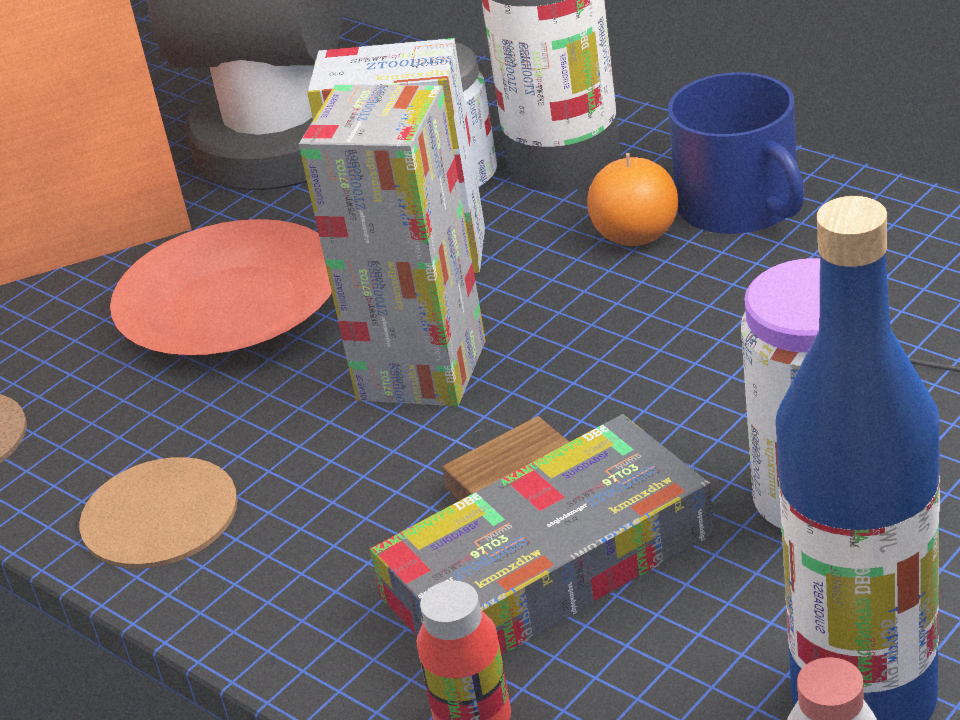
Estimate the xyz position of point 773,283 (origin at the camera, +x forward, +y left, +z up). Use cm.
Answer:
(107.0, -16.2, 4.2)

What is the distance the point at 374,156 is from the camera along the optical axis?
3.798 feet

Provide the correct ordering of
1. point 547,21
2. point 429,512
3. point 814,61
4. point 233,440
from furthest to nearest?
1. point 814,61
2. point 547,21
3. point 233,440
4. point 429,512

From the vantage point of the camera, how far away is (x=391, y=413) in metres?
1.269

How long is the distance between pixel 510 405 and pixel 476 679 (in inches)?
11.37

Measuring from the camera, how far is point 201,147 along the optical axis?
4.986ft

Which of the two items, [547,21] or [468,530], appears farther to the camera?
[547,21]

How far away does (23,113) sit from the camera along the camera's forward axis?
1391 millimetres

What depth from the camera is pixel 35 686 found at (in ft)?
7.512

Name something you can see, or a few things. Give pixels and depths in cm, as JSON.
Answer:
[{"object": "box", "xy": [553, 533], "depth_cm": 109.5}, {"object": "bottle", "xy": [861, 482], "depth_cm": 88.7}]

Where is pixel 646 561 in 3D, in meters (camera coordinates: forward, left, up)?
(1.112, -0.096, -0.116)

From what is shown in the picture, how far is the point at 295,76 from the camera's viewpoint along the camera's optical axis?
1.499m

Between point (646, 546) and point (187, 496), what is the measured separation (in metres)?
0.304

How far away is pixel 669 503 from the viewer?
43.36 inches

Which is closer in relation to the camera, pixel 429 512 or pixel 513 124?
pixel 429 512

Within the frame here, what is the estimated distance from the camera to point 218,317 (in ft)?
4.522

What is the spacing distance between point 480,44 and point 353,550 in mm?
2351

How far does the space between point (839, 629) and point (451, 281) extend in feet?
1.287
